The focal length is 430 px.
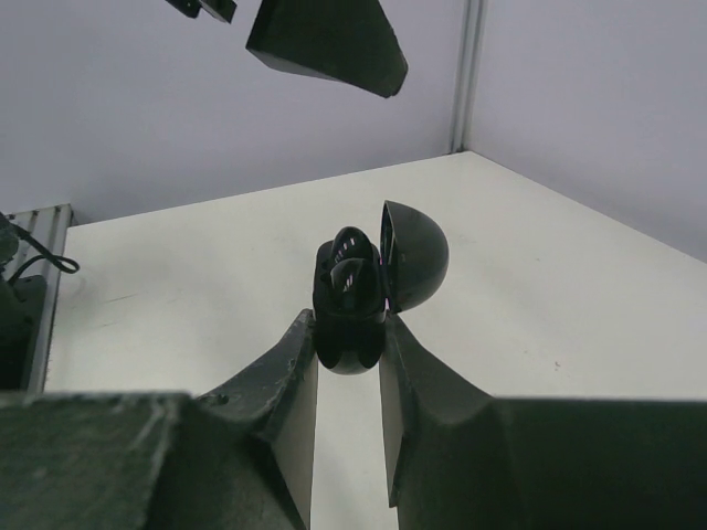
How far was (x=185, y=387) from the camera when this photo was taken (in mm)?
360

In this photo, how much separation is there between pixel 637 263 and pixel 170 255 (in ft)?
1.866

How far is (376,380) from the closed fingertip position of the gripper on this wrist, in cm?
23.2

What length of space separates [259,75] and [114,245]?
1.126 ft

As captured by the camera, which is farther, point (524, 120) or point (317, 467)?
point (524, 120)

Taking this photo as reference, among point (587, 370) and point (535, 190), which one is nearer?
point (587, 370)

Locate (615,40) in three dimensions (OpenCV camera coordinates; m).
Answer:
(0.347, -0.304, 0.567)

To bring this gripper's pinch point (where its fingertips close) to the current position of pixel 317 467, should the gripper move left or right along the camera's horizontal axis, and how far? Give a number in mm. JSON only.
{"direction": "left", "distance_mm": 25}

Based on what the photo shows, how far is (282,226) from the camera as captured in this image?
59.0 centimetres

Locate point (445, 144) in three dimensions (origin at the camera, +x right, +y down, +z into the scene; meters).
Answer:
(0.191, -0.262, 0.907)

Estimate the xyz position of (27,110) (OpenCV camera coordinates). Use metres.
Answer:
(-0.443, -0.212, 0.575)

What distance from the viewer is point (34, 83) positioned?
56.3cm

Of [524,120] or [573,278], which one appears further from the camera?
[524,120]

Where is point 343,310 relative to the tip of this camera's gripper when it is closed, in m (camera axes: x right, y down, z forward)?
(-0.002, -0.006, -0.036)

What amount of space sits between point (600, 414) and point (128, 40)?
718mm

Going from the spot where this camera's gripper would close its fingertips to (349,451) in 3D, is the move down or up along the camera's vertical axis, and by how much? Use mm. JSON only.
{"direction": "down", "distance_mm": 115}

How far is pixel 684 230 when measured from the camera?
55.0 centimetres

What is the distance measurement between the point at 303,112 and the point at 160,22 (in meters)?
0.245

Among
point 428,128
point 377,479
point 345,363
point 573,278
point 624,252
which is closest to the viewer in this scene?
point 345,363

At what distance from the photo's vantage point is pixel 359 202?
0.649m

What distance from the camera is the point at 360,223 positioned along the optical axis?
23.46 inches

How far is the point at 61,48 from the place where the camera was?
556mm

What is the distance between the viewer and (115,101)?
24.10 inches

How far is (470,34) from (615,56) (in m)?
0.290

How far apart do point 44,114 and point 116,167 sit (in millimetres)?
109

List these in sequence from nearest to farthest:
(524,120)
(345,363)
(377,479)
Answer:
1. (345,363)
2. (377,479)
3. (524,120)

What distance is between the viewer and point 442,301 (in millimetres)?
454
